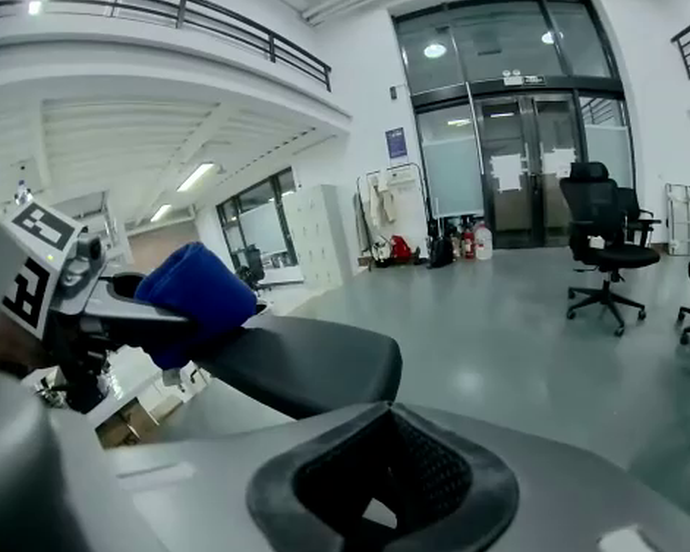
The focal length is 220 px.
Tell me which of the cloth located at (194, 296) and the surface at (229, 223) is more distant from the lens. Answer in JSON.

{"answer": "surface at (229, 223)"}

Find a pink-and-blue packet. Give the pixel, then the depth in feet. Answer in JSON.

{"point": null, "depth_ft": null}

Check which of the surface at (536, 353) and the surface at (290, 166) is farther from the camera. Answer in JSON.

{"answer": "surface at (290, 166)"}

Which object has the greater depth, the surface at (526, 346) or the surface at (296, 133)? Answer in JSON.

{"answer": "surface at (296, 133)"}

